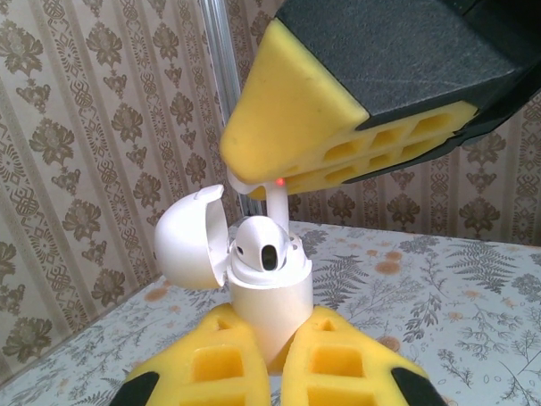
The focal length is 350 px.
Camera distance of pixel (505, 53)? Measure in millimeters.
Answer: 73 millimeters
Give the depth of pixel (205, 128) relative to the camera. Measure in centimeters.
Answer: 82.0 centimeters
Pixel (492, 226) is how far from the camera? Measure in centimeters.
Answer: 66.1 centimeters
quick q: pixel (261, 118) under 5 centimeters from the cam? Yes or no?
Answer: No
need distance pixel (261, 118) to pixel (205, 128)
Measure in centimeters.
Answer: 76.5 centimeters
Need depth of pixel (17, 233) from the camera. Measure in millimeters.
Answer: 507 millimeters
